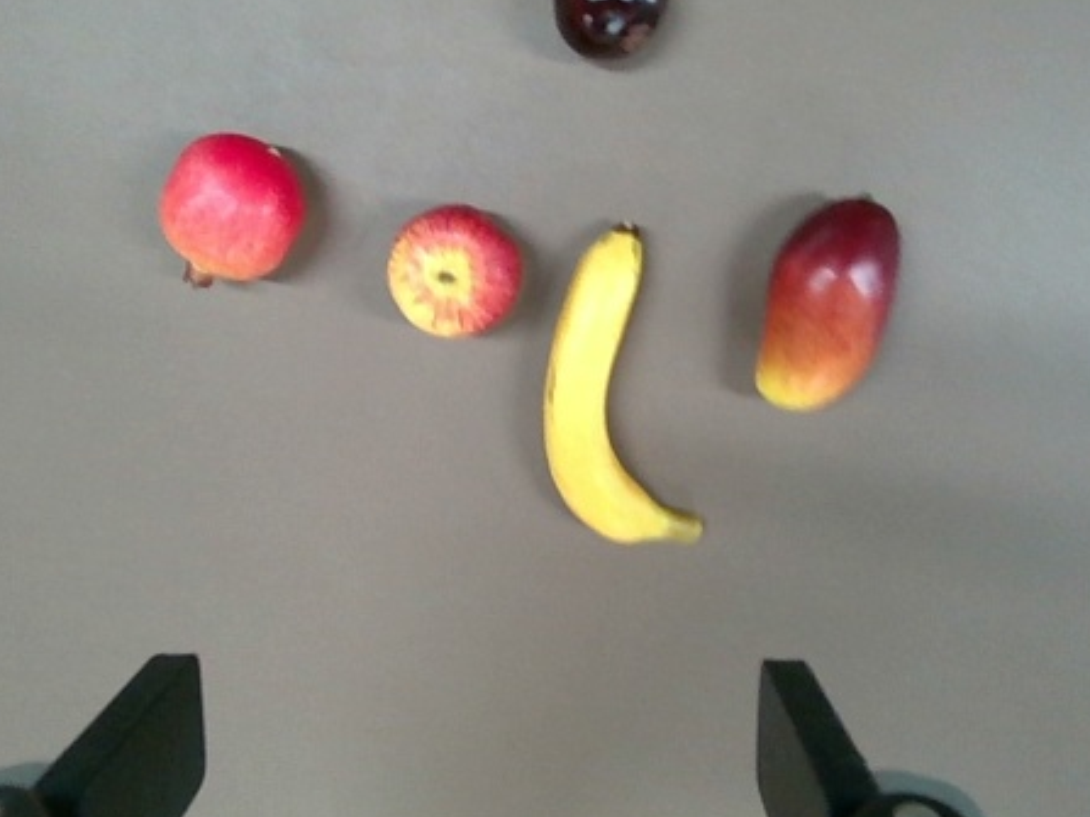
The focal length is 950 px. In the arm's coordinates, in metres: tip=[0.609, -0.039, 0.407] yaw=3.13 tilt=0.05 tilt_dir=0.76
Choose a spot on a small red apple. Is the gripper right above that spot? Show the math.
Small red apple: pixel (452, 269)
Where the gripper would land: (548, 377)
Offset right in the picture ≈ -0.049 m
Offset up in the picture ≈ 0.063 m
Picture right, in the arm's axes = (cos(yaw), sin(yaw)) = (cos(3.13), sin(3.13)) = (-1.000, 0.012)
Picture up, in the arm's axes = (-sin(yaw), cos(yaw)) = (-0.012, -1.000)
Move = offset right × picture right + offset up × picture up = -0.049 × (-1.000, 0.012) + 0.063 × (-0.012, -1.000) = (0.048, -0.064) m
New position = tip + move = (0.609, -0.039) + (0.048, -0.064) = (0.657, -0.103) m
Distance to move = √(0.048² + (-0.064)²) = 0.080 m
Lined up (within 0.02 m)? 0.080 ≥ 0.02, so no
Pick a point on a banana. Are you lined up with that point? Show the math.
Banana: pixel (598, 488)
Where the gripper would land: (548, 377)
Offset right in the picture ≈ 0.028 m
Offset up in the picture ≈ -0.066 m
Picture right, in the arm's axes = (cos(yaw), sin(yaw)) = (cos(3.13), sin(3.13)) = (-1.000, 0.012)
Picture up, in the arm's axes = (-sin(yaw), cos(yaw)) = (-0.012, -1.000)
Move = offset right × picture right + offset up × picture up = 0.028 × (-1.000, 0.012) + (-0.066) × (-0.012, -1.000) = (-0.027, 0.066) m
New position = tip + move = (0.609, -0.039) + (-0.027, 0.066) = (0.582, 0.027) m
Distance to move = √((-0.027)² + 0.066²) = 0.071 m
Lined up (within 0.02 m)? 0.071 ≥ 0.02, so no
